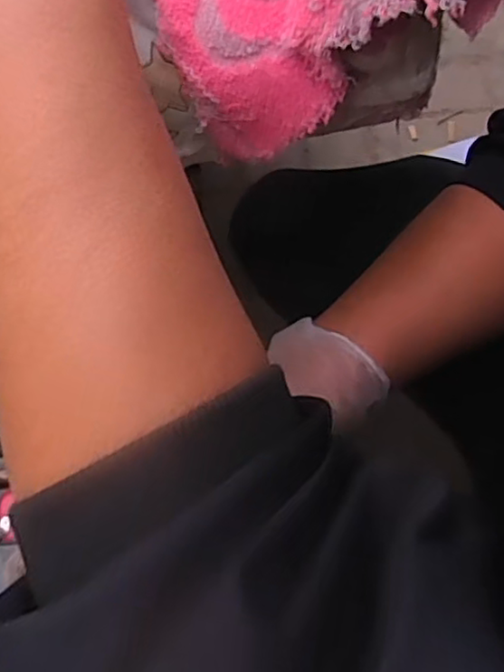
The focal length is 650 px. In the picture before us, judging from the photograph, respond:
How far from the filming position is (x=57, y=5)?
16.3 cm

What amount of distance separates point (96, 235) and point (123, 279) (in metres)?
0.01

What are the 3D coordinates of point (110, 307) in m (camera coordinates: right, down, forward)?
(-0.035, -0.008, 0.162)

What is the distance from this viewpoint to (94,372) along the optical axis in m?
0.16

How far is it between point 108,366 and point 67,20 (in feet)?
0.31

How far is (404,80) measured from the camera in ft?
0.90

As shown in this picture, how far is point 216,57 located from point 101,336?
0.436ft

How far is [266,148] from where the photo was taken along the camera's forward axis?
0.27 metres

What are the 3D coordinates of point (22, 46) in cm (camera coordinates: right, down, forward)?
(-6.3, -7.8, 16.2)

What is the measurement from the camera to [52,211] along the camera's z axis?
163mm

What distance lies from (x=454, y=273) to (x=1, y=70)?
0.833ft

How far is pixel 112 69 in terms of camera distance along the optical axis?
6.73 inches

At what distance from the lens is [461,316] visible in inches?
13.63

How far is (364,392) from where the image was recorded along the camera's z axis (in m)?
0.33

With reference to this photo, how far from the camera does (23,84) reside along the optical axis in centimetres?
16.2

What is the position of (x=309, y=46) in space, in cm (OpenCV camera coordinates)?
(2.1, -10.7, 22.4)
